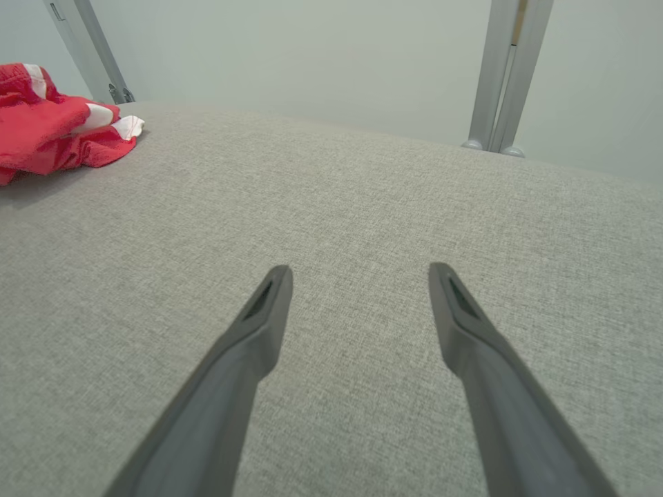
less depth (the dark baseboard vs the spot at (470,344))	Not in view
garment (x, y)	(10,131)
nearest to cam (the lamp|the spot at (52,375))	Not in this picture
